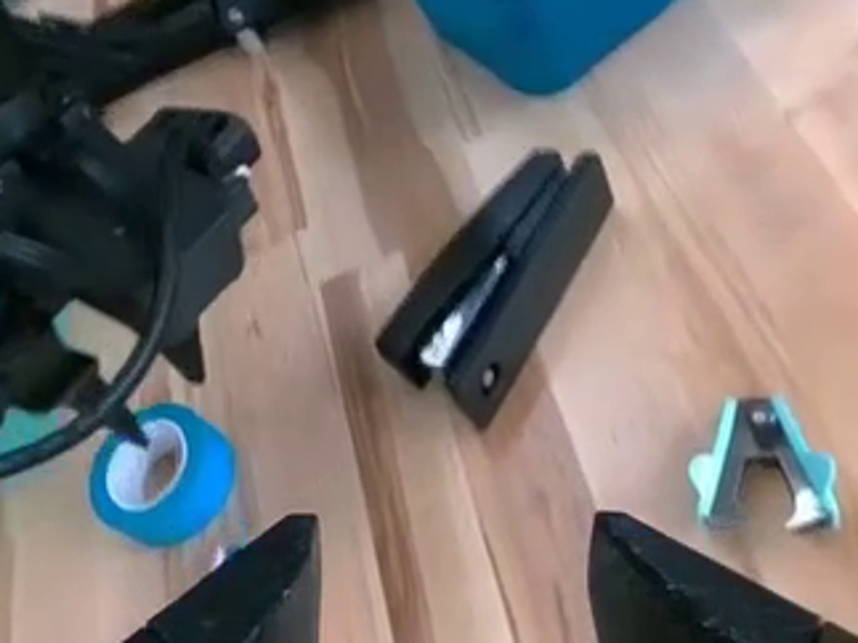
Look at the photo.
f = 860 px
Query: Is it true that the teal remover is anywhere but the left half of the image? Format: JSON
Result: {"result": "yes"}
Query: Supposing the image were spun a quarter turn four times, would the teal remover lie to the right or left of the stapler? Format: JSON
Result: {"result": "right"}
